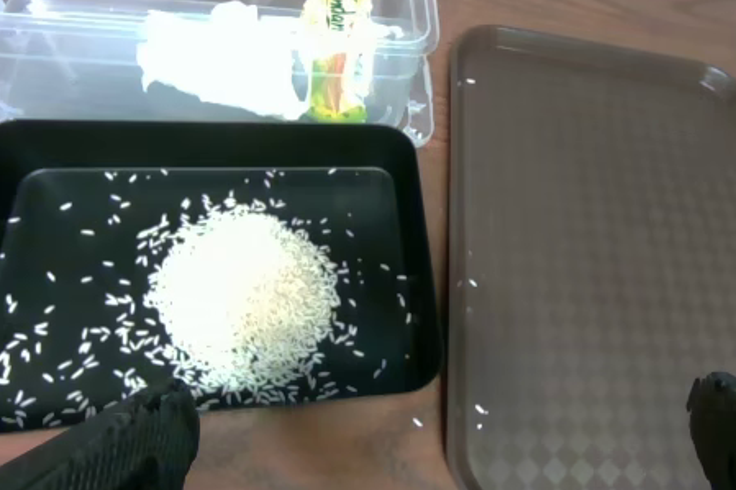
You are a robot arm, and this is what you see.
left/right shift for the black tray at (36,164) ... 26.9 cm to the left
lateral correction for the brown tray at (635,282) ... right
the black tray at (36,164) depth value ... 35.2 cm
